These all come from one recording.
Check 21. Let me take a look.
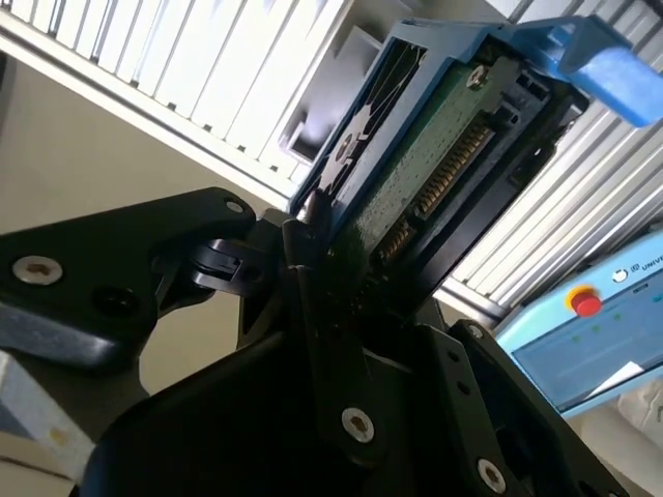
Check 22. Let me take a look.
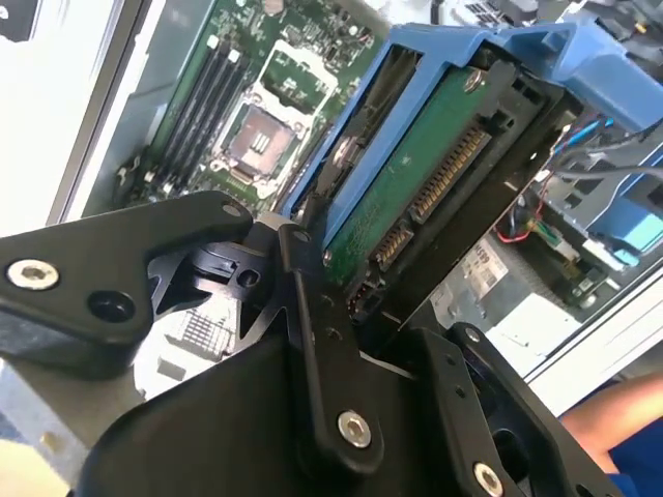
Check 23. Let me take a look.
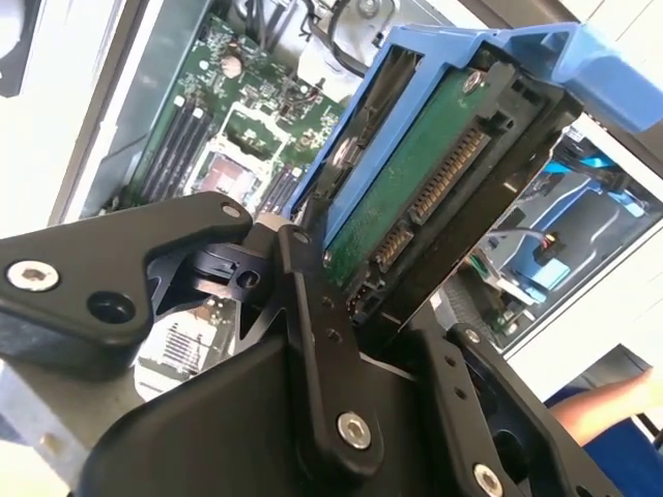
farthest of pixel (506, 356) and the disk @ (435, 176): Pixel (506, 356)
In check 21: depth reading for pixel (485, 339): 116 millimetres
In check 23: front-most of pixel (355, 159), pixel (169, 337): Pixel (355, 159)
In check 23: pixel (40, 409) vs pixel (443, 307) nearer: Pixel (40, 409)
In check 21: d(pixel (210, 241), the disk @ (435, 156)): 60 millimetres
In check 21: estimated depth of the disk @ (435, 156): 102 millimetres
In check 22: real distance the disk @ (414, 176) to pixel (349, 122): 74 millimetres
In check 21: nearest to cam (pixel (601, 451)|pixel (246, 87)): Pixel (246, 87)
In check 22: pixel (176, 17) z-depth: 288 millimetres
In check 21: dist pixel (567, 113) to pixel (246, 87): 372 millimetres
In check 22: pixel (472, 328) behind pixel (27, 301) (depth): 63 millimetres
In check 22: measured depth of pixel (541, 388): 383 millimetres
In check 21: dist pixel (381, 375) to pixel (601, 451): 1126 millimetres
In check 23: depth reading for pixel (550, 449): 89 millimetres
